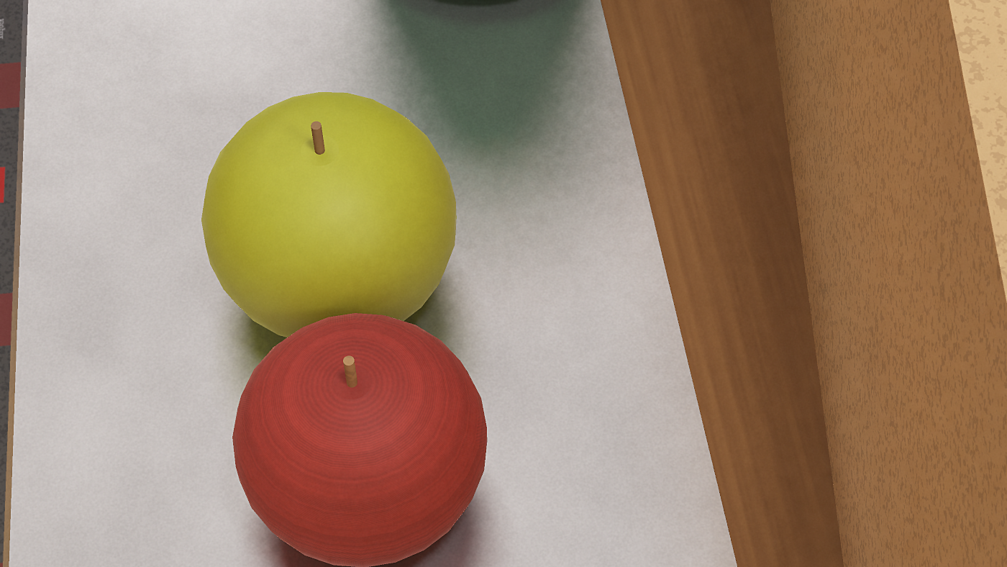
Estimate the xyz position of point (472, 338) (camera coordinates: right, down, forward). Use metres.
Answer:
(-0.008, 0.014, 0.518)

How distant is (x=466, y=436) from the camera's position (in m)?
0.455

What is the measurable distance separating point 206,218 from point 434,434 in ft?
0.288

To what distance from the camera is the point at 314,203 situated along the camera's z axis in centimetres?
47.1

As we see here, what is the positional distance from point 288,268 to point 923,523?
16.6cm

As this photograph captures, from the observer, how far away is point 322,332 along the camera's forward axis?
0.460 meters

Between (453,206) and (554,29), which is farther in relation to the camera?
(554,29)

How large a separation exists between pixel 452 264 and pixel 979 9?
0.674ft

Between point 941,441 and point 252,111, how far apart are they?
253 millimetres

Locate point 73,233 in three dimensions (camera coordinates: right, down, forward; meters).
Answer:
(-0.117, -0.014, 0.536)

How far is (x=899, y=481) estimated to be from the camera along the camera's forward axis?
16.26 inches

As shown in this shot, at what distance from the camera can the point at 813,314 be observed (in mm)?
516

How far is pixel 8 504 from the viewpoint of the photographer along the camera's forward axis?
494mm

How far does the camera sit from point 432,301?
52.4 cm

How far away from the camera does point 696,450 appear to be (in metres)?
0.500

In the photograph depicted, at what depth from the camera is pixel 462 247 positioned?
1.748 ft

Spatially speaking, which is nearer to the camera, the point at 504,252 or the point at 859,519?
the point at 859,519

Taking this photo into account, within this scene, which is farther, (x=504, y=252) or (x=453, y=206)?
(x=504, y=252)

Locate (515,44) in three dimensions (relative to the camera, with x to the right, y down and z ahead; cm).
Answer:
(0.3, -6.9, 57.0)

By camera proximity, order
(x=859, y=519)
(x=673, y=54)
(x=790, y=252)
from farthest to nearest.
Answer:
(x=673, y=54) → (x=790, y=252) → (x=859, y=519)

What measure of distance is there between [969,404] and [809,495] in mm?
145

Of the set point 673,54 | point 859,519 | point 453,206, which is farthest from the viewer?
point 673,54

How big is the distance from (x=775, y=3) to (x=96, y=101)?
196 millimetres
